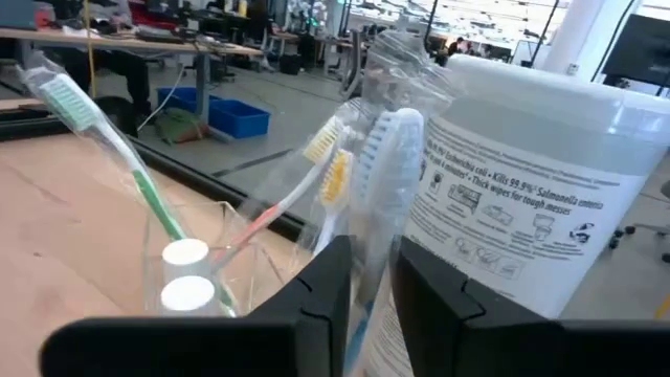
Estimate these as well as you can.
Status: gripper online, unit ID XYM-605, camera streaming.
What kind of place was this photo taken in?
It was taken in a large indoor workspace with desks and chairs.
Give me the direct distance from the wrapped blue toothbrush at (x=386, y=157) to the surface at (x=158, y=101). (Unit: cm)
around 341.4 cm
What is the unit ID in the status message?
XYM-605
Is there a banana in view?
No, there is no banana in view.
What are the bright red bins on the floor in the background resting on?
The bins are blue, and they're on the grey floor.
